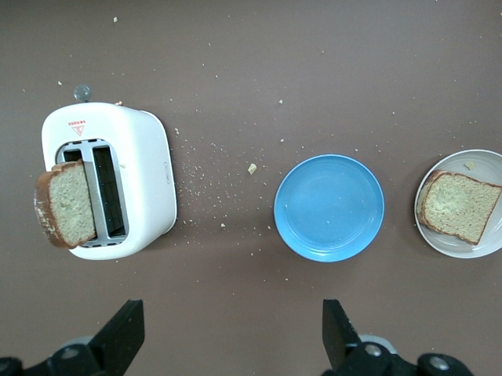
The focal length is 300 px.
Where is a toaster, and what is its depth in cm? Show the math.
Pixel: (119, 141)
Edges: (98, 102), (123, 256)
Apparent size = √((123 - 98)² + (256 - 102)²) = 156 px
True size ≈ 21.4 cm
Distance from the camera = focal length · true size / apparent size = 300 · 21.4 / 156 = 41.2 cm
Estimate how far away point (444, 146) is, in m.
0.55
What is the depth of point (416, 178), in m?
0.56
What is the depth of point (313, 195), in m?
0.56
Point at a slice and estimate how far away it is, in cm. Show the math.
Pixel: (63, 209)
Edges: (56, 165), (70, 248)
Apparent size = √((70 - 56)² + (248 - 165)²) = 84 px
True size ≈ 10.4 cm
Distance from the camera = focal length · true size / apparent size = 300 · 10.4 / 84 = 37.1 cm
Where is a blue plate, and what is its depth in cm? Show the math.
Pixel: (328, 207)
Edges: (275, 221), (382, 195)
Apparent size = √((382 - 275)² + (221 - 195)²) = 110 px
True size ≈ 19.6 cm
Distance from the camera = focal length · true size / apparent size = 300 · 19.6 / 110 = 53.5 cm
